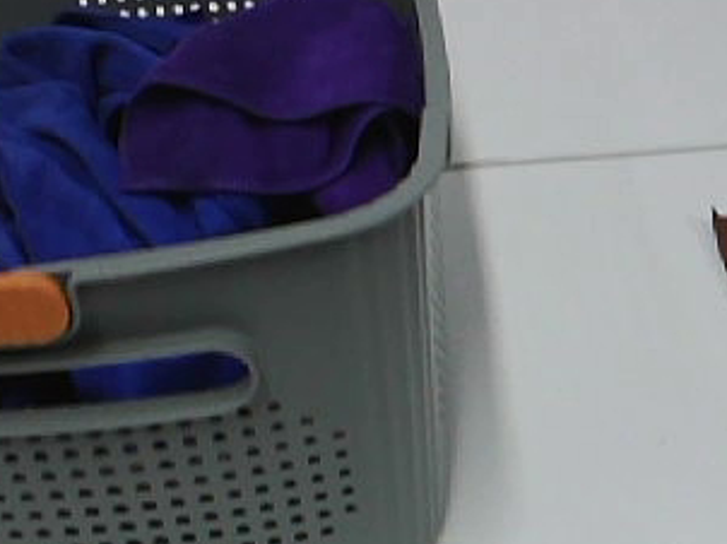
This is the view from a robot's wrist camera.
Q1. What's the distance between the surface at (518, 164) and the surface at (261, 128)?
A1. 24.4 centimeters

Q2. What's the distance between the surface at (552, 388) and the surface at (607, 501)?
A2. 7.8 centimeters

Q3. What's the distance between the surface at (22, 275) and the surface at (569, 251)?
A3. 36.1 centimeters

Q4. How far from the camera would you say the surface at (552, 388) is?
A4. 58.0 centimeters

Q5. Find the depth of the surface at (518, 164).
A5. 74.1 centimeters

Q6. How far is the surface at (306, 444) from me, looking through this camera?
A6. 43.4 centimeters

